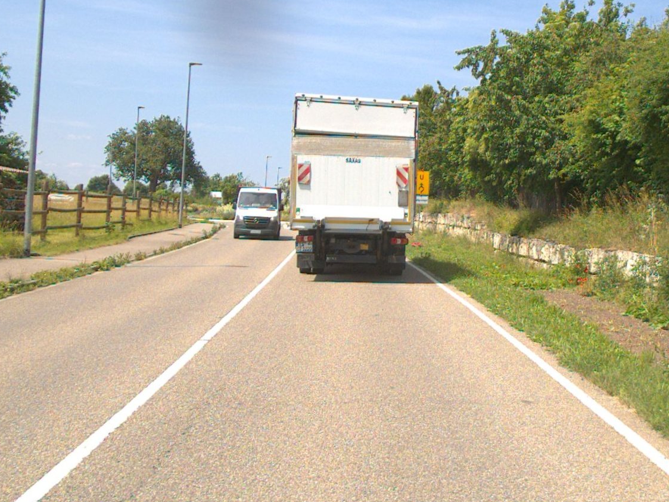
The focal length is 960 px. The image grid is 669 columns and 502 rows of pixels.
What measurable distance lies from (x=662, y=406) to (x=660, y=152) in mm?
14792

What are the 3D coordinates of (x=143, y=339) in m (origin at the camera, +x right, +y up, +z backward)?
(-2.13, -0.94, -11.06)

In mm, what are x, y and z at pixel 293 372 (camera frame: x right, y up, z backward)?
(-371, -1071, -9057)

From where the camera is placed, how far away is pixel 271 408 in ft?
24.5

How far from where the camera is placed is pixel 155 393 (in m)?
8.02

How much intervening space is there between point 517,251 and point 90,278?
1400cm

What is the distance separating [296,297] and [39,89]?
355 inches

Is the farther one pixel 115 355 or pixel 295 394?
pixel 115 355

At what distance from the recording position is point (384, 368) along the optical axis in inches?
368

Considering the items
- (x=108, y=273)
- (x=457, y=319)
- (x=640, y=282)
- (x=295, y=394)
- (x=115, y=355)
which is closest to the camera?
(x=295, y=394)

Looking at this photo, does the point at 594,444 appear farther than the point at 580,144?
No

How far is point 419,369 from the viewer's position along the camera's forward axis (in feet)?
30.5

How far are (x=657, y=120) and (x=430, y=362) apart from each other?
36.5 ft

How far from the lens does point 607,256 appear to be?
19269mm

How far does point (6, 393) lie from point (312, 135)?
41.1 ft

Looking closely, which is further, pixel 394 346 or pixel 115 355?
pixel 394 346

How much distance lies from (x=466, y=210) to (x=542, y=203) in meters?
7.22

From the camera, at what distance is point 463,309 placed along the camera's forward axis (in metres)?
14.8

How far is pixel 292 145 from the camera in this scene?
19083 millimetres

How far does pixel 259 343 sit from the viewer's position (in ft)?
35.7

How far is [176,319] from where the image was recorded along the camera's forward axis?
13.0 metres

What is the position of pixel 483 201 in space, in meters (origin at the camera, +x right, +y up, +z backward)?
(7.23, 2.29, -46.34)

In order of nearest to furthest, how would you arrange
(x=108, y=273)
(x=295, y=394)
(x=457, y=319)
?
(x=295, y=394)
(x=457, y=319)
(x=108, y=273)
